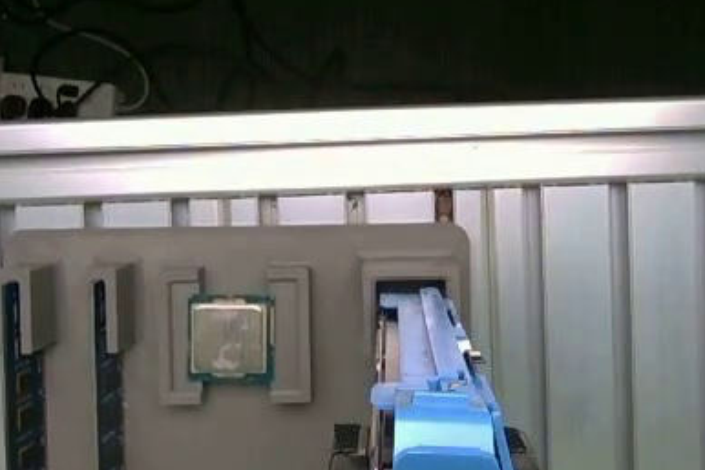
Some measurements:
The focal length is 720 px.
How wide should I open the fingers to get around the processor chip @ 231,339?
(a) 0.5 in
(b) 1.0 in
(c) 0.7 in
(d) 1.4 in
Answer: d
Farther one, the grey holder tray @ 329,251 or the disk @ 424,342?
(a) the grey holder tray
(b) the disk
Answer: a
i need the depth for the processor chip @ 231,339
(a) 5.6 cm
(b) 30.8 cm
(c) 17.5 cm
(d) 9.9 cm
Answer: b
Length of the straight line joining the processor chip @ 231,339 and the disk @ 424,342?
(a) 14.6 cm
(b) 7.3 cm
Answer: a
